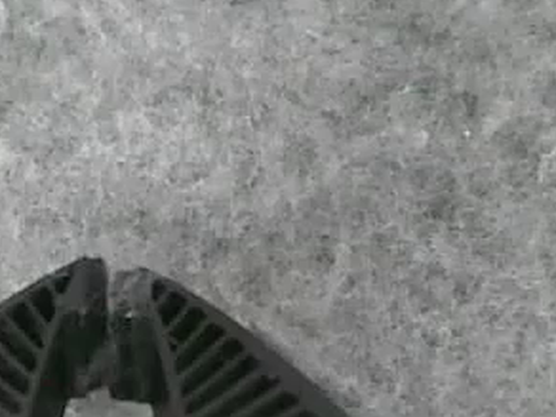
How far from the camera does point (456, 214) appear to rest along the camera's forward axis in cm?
14.2

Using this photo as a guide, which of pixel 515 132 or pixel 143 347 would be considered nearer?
pixel 143 347

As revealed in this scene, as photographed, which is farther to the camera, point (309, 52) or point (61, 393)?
point (309, 52)

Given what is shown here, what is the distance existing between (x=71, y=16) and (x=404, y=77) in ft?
0.178

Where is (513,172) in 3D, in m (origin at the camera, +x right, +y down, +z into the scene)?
(0.038, -0.006, 0.144)

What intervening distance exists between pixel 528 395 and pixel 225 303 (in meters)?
0.050

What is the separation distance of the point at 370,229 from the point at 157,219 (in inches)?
1.34

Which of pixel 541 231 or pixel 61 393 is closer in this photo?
pixel 61 393

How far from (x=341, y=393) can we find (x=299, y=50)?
5.4 centimetres

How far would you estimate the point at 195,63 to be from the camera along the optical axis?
134 mm

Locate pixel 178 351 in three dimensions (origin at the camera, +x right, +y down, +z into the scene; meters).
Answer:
(-0.013, 0.019, 0.113)

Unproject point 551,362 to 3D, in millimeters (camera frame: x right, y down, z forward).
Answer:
(43, 24, 145)

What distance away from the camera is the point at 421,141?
14.1cm

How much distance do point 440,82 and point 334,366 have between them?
49 millimetres

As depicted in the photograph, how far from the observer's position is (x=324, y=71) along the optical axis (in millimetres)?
138

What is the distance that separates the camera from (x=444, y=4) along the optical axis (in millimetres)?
142

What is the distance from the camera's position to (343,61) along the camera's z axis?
0.456ft

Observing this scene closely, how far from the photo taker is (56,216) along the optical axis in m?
0.130

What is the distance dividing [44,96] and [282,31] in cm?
3.9

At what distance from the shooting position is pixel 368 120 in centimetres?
14.0

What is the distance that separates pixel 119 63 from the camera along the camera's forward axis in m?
0.132
